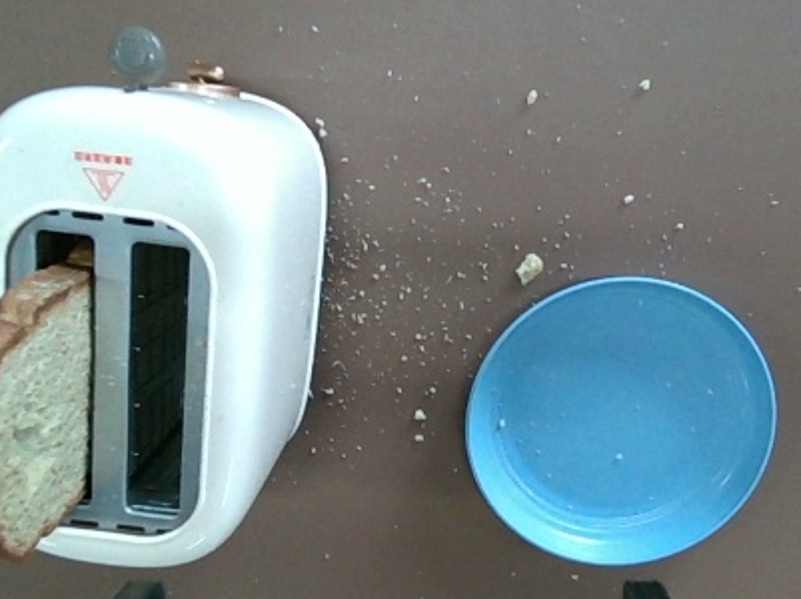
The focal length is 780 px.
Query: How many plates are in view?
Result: There is one plate.
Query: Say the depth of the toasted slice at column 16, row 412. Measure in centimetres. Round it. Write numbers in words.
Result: twenty-nine centimetres
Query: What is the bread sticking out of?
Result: The bread is sticking out of the left slot of the toaster.
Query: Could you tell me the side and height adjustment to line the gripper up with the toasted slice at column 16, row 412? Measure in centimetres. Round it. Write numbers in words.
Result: fifteen centimetres left / one centimetre up
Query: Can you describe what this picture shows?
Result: Seen from above, a white toaster holding bread sits near a round blue plate on a brown surface scattered with crumbs.
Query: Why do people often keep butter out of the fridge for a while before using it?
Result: Letting butter warm up makes it softer and easier to spread.
